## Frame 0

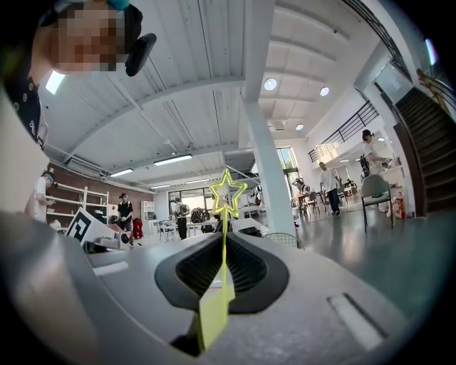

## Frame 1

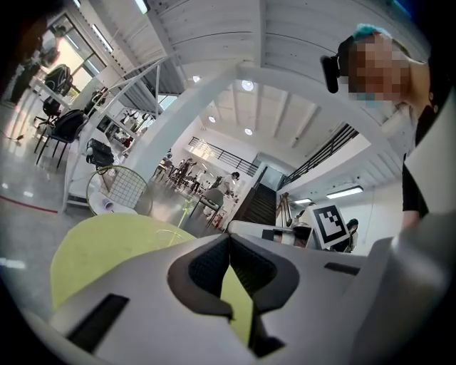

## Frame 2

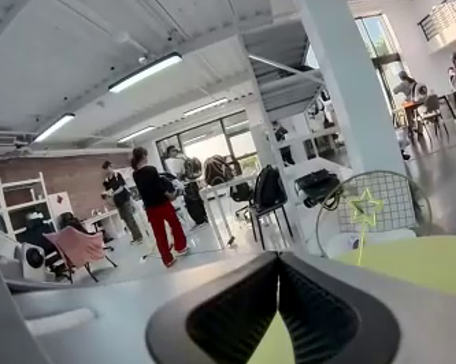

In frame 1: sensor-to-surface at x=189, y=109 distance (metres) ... 0.99
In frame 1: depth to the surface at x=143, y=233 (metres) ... 0.30
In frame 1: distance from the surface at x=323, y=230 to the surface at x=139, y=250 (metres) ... 0.43
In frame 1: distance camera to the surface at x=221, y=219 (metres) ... 2.50
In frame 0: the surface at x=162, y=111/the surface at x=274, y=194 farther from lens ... surface at x=162, y=111
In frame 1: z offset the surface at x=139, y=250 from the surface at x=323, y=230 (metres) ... 0.12
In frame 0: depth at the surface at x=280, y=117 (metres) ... 5.50
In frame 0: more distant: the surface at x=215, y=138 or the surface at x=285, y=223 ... surface at x=215, y=138
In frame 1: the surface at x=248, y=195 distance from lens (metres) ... 2.55
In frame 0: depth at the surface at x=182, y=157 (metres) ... 2.72
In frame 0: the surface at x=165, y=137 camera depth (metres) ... 2.32
